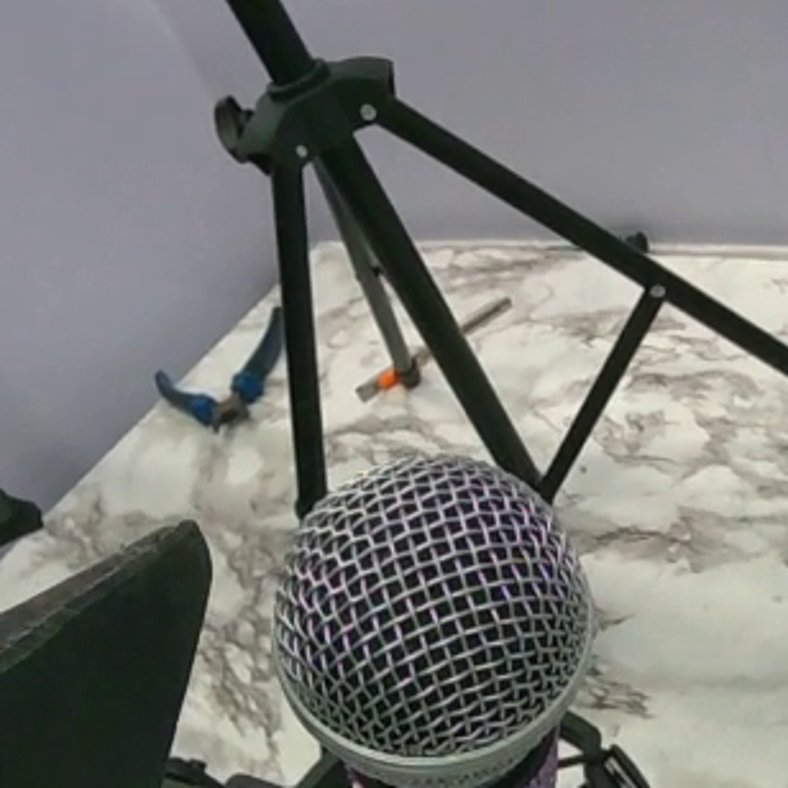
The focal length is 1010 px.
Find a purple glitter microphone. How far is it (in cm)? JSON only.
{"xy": [433, 602], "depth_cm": 14.0}
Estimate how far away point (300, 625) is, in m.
0.146
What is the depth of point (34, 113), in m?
0.781
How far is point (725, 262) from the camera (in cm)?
68.6
